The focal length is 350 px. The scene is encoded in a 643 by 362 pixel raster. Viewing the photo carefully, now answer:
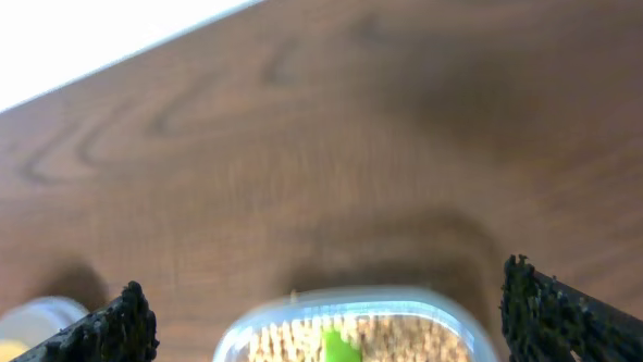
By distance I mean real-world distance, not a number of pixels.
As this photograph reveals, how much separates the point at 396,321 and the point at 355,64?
208 mm

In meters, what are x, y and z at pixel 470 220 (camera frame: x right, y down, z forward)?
(0.105, 0.028, 0.250)

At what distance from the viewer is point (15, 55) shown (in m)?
0.380

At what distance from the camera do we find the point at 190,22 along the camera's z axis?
37.4 centimetres

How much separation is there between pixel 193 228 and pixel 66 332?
0.262m

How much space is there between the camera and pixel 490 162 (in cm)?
25.4

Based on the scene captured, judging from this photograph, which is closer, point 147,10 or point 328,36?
point 328,36

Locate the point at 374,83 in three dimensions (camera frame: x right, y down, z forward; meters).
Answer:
(0.044, -0.082, 0.296)

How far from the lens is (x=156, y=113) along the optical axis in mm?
369

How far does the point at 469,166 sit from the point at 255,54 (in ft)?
0.729

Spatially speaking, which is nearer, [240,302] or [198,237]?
[240,302]

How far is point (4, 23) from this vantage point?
1.108 feet

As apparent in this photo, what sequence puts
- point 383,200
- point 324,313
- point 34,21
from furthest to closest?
point 34,21, point 383,200, point 324,313

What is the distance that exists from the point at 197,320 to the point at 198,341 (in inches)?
0.70

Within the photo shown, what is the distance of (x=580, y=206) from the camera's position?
23.1cm

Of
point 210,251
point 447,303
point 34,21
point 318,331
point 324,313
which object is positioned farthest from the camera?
point 34,21

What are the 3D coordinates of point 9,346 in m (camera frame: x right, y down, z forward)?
(-0.268, 0.142, 0.294)

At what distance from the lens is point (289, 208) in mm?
296

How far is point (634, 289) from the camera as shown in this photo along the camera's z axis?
213mm

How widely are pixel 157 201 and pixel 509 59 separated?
1.087 feet

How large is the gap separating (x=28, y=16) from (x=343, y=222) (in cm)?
36.2

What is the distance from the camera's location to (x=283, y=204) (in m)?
0.298

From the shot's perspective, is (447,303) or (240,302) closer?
(447,303)
